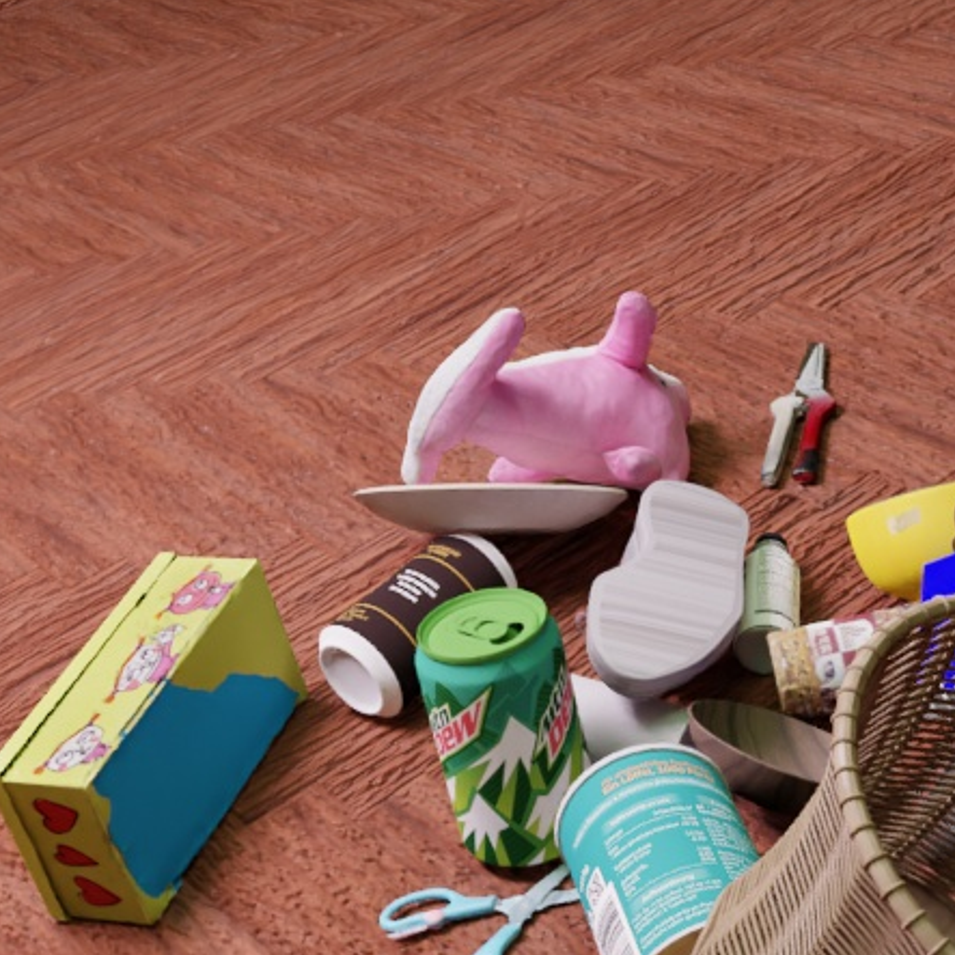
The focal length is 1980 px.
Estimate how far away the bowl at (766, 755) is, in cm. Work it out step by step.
Endpoints: (686, 727), (822, 778)
Actual size: about 8.2 cm
Size in pixels = sqrt((822 - 686)^2 + (778 - 727)^2) = 145 px
Distance = focal length * actual size / size in pixels = 1980 * 8.2 / 145 = 112.0 cm
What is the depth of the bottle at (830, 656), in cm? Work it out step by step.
Endpoints: (767, 637), (916, 607)
Actual size: about 9.2 cm
Size in pixels = sqrt((916 - 767)^2 + (637 - 607)^2) = 152 px
Distance = focal length * actual size / size in pixels = 1980 * 9.2 / 152 = 119.8 cm
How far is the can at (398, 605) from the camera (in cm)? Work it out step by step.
Endpoints: (337, 696), (500, 552)
Actual size: about 14.3 cm
Size in pixels = sqrt((500 - 337)^2 + (696 - 552)^2) = 217 px
Distance = focal length * actual size / size in pixels = 1980 * 14.3 / 217 = 130.5 cm
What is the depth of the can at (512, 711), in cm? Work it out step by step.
Endpoints: (472, 591), (540, 864)
Actual size: about 16.0 cm
Size in pixels = sqrt((540 - 472)^2 + (864 - 591)^2) = 281 px
Distance = focal length * actual size / size in pixels = 1980 * 16.0 / 281 = 112.7 cm
